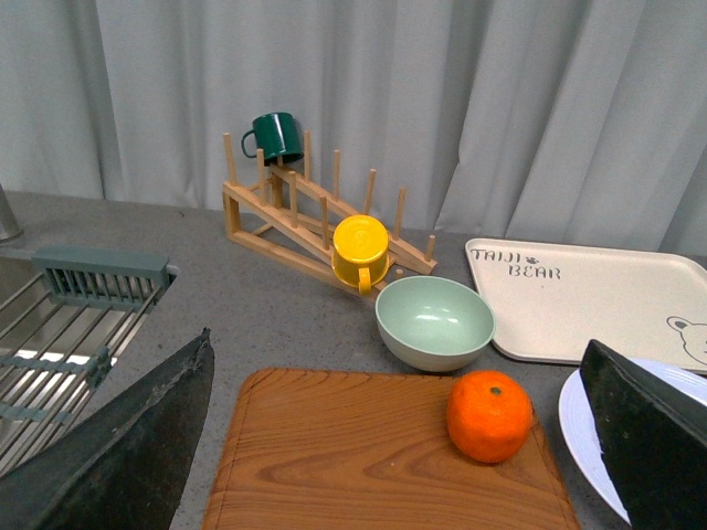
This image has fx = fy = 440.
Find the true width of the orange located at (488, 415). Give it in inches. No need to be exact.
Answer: 3 inches
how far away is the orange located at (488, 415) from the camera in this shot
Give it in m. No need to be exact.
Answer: 0.37 meters
